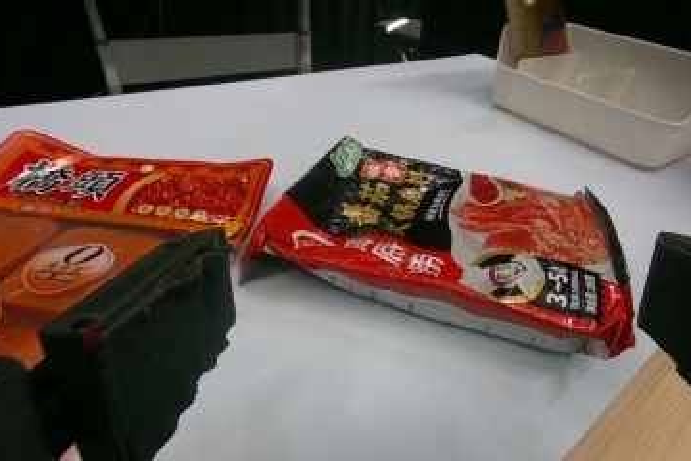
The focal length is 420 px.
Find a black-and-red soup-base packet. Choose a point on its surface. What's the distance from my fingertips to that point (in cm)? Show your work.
Where the fingertips would meet: pixel (433, 258), depth ≈ 11.4 cm
Black-and-red soup-base packet: pixel (452, 246), depth ≈ 23.7 cm
Forward = object depth − fingertip depth = 23.7 − 11.4 = 12.3 cm
Right of the fingertips ≈ 2.1 cm
Down from the fingertips ≈ 0.1 cm
Distance = √(forward² + right² + down²) = √(12.3² + 2.1² + 0.1²) = 12.5 cm
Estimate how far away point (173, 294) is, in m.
0.07
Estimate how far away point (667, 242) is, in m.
0.08
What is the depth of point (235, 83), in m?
0.49
